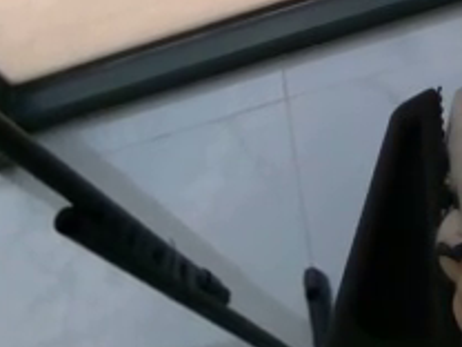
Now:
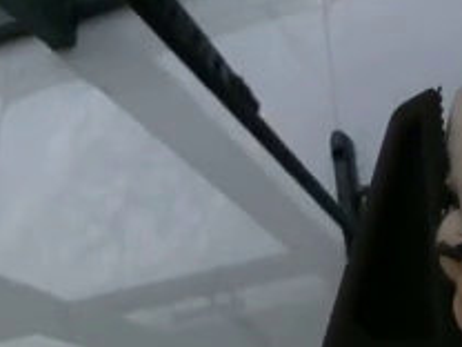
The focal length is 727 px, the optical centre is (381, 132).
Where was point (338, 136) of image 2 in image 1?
[312, 274]
